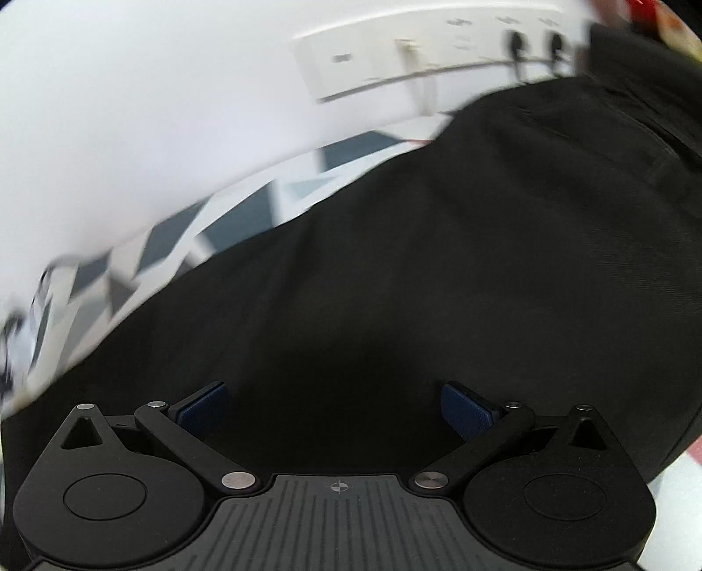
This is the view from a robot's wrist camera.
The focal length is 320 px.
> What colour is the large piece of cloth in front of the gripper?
The large piece of cloth is black.
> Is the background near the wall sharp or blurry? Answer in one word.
Blurry
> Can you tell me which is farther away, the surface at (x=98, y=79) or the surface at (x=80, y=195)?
the surface at (x=80, y=195)
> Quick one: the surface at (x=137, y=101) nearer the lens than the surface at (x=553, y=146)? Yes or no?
no
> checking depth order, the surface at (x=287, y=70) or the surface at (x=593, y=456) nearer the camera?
the surface at (x=593, y=456)
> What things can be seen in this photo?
Dark cloth, patterned bedding or fabric, wall, sockets, plugs, gripper
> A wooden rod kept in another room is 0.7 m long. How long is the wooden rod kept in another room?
The wooden rod is 0.7 m long.
